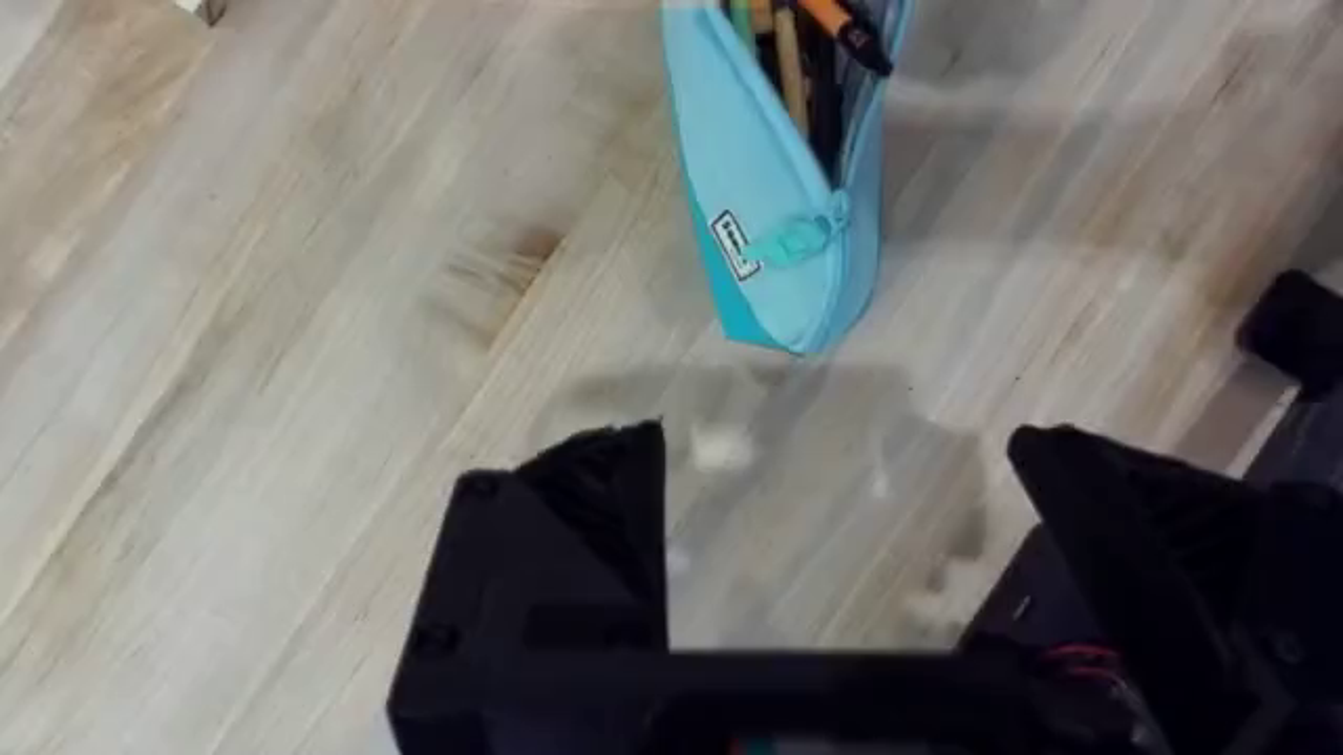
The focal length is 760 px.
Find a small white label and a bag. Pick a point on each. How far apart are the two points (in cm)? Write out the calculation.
Small white label: pixel (729, 233), depth ≈ 35.8 cm
Bag: pixel (785, 221), depth ≈ 32.9 cm
Difference across the image ≈ 2.2 cm
Depth difference = 35.8 - 32.9 = 2.9 cm
Total distance = √(difference across the image² + depth difference²) = √(2.2² + 2.9²) = 3.6 cm
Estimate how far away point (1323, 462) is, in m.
0.384
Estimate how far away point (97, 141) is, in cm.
43.0
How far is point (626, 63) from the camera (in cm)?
41.5
